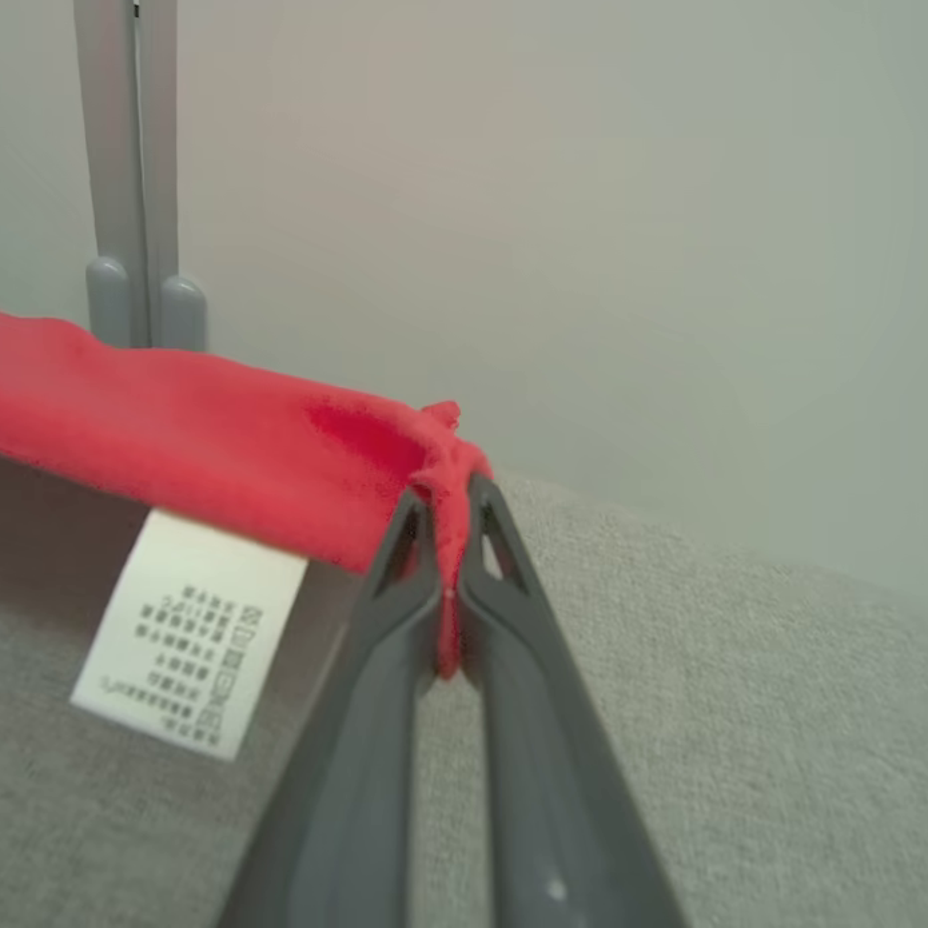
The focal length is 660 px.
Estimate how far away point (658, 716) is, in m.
0.20
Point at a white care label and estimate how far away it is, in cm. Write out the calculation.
Position in the image: (198, 609)
Edge pixels: (150, 735), (225, 532)
Apparent size = sqrt((225 - 150)^2 + (735 - 532)^2) = 216 px
Physical size: about 3.3 cm
Distance from the camera = focal length * physical size / apparent size = 660 * 3.3 / 216 = 10.1 cm
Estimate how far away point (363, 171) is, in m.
0.49
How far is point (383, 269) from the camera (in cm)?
52.9
